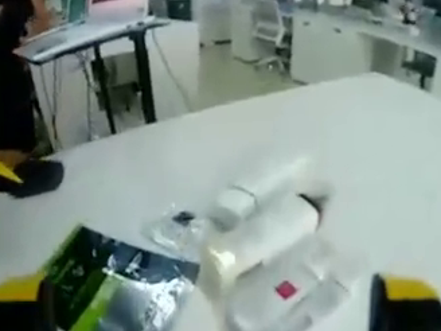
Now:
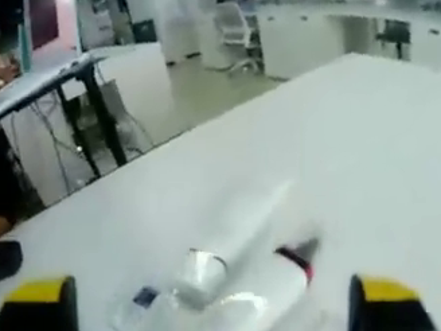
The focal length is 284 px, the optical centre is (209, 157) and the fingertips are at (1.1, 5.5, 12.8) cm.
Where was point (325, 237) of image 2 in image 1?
[334, 200]
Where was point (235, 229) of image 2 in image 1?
[264, 180]
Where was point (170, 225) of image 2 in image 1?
[205, 171]
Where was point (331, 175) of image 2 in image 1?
[344, 161]
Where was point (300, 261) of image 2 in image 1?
[315, 205]
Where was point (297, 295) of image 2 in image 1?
[310, 230]
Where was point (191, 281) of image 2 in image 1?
[229, 207]
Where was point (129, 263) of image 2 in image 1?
[167, 194]
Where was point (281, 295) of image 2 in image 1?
[300, 225]
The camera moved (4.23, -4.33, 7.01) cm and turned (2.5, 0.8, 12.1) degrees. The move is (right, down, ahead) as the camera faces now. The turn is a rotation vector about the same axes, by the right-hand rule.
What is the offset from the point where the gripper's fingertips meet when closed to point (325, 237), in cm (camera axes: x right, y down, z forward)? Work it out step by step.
In image 1: (334, 200)
Lens distortion: too large to triangulate
Estimated depth ≈ 25.5 cm
Right of the camera ≈ 11.4 cm
Down from the camera ≈ 7.9 cm
From the fingertips = (right, down, depth) − fingertips = (11.4, 7.9, 25.5) − (1.1, 5.5, 12.8) = (10.3, 2.4, 12.7) cm
Between the fingers? no
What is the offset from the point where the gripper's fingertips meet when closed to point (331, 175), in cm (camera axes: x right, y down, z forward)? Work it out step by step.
In image 1: (344, 161)
Lens distortion: too large to triangulate
Estimated depth ≈ 33.2 cm
Right of the camera ≈ 15.3 cm
Down from the camera ≈ 2.3 cm
From the fingertips = (right, down, depth) − fingertips = (15.3, 2.3, 33.2) − (1.1, 5.5, 12.8) = (14.2, -3.2, 20.4) cm
Between the fingers? no
